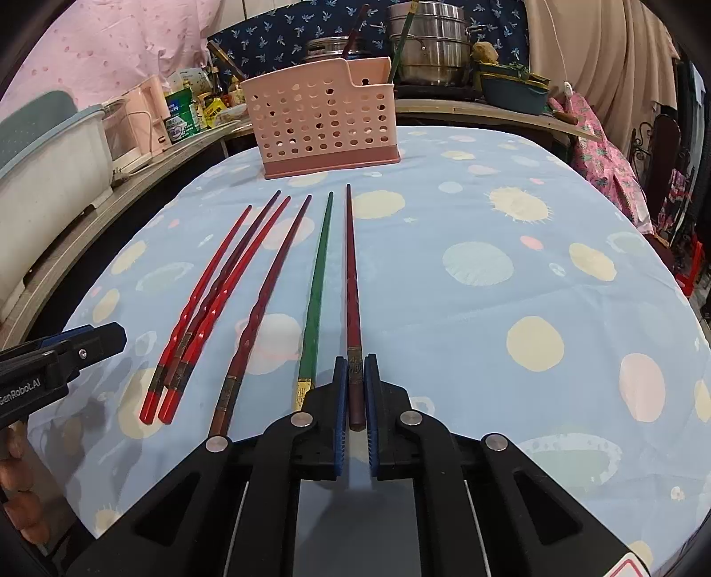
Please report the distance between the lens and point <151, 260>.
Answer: 24cm
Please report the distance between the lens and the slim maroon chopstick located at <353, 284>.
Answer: 17cm
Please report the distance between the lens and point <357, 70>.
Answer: 27cm
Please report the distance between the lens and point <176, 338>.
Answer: 15cm
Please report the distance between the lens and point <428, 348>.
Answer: 13cm
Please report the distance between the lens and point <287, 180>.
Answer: 32cm
